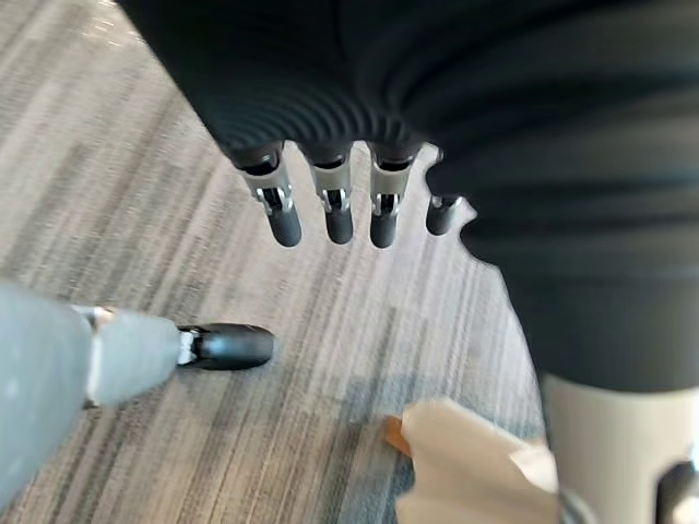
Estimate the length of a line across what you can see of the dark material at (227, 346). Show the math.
Physical span ≈ 12.4 cm
Edge pixels: (192, 346), (276, 346)
Span in the image = 276 - 192 = 84 px
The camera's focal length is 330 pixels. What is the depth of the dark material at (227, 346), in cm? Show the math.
Distance from the camera = focal length * physical span / span in the image = 330 * 12.4 / 84 = 48.7 cm
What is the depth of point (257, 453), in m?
0.501
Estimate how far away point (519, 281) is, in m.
0.063
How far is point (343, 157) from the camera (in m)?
0.132
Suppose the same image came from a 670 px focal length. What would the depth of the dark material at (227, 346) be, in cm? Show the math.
Distance from the camera = focal length * physical span / span in the image = 670 * 12.4 / 84 = 98.9 cm
